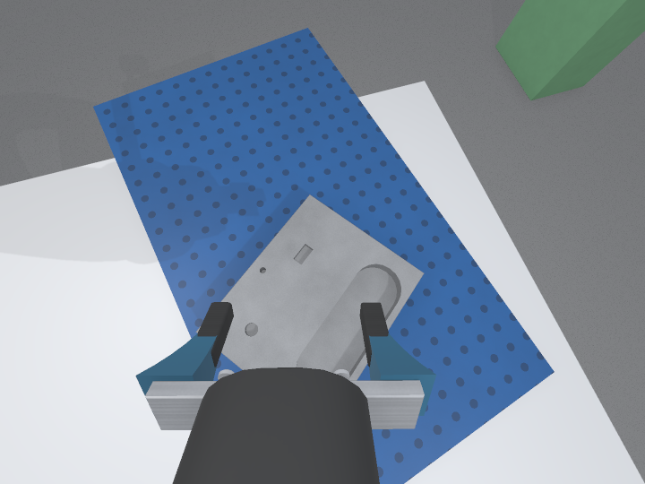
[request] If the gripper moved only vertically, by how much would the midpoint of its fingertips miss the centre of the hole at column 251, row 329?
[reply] about 4.0 centimetres
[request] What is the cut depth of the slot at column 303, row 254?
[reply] about 0.5 centimetres
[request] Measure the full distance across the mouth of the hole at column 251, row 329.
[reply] about 1.0 centimetres
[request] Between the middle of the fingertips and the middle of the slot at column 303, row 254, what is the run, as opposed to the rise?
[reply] about 5.5 centimetres
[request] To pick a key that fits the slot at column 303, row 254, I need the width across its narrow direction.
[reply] about 0.9 centimetres
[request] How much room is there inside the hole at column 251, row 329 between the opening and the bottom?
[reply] about 0.5 centimetres
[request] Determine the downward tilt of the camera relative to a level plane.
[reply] about 72 degrees
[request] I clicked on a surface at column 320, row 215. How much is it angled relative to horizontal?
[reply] about 0 degrees
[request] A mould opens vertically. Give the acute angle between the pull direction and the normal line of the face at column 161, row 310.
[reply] about 0 degrees
